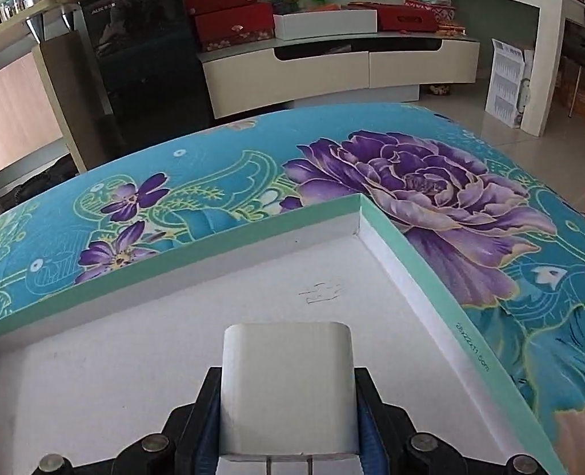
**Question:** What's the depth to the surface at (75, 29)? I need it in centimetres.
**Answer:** 97.2 centimetres.

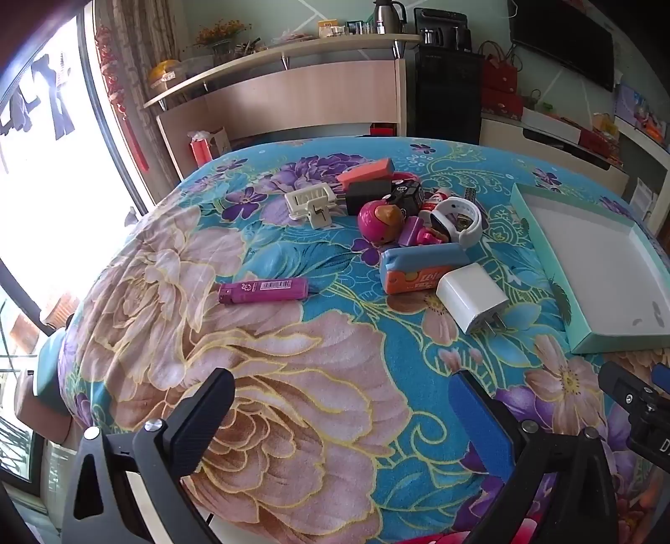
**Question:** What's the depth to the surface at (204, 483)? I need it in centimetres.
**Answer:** 11.8 centimetres.

